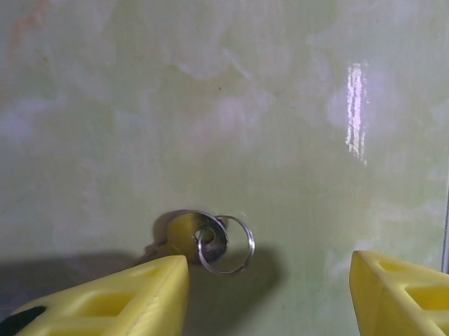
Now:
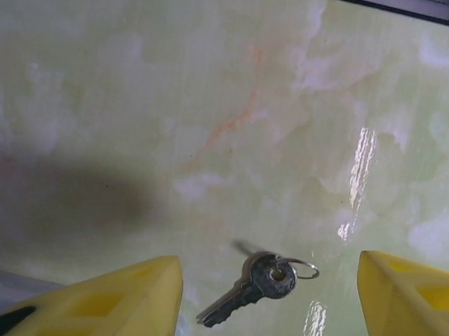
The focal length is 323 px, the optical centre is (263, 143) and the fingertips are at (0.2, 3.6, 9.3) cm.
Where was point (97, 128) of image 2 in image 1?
out of view
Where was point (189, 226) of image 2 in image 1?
[34, 177]
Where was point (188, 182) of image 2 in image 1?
[8, 117]
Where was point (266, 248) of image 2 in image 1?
[145, 180]
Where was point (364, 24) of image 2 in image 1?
out of view
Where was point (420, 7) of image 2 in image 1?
out of view
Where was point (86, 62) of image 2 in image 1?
out of view
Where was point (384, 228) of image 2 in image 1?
[290, 110]
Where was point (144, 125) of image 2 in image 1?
out of view
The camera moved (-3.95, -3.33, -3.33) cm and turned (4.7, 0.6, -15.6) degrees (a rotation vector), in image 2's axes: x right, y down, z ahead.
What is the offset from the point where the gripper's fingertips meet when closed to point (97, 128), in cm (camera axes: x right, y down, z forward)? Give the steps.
In image 1: out of view, so can't triangulate
Estimated depth: about 11.6 cm
Right of the camera = (x - centre x) * depth / focal length = (97 - 263) * 11.6 / 323 = -6.0 cm
Down from the camera = (y - centre y) * depth / focal length = (128 - 143) * 11.6 / 323 = -0.5 cm
Offset = (right, down, depth) - fingertips = (-6.0, -0.5, 11.6) - (0.2, 3.6, 9.3) = (-6.2, -4.1, 2.3) cm
Between the fingers? no
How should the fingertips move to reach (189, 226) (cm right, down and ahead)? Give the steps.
In image 1: (34, 177)
Lens distortion: small
Without the rotation = (34, 177) rotated by (-4.7, -0.6, 15.6) degrees = (24, 140)
Shift in x = 24 - 189 = -165 px
Pixels from centre = 24 - 263 = -239 px
Depth = (focal length * move right - pixels from centre * move ahead) / shift = (323 * (-3.95) - (-239) * (-3.33)) / (-165) = (-1275.85 - 795.87) / (-165) = -2071.72 / (-165) = 12.6 cm
Right of the camera = (x - centre x) * depth / focal length = (189 - 263) * 12.6 / 323 = -2.9 cm
Down from the camera = (y - centre y) * depth / focal length = (226 - 143) * 12.6 / 323 = 3.2 cm
Offset = (right, down, depth) - fingertips = (-2.9, 3.2, 12.6) - (0.2, 3.6, 9.3) = (-3.1, -0.4, 3.3) cm
Between the fingers? no
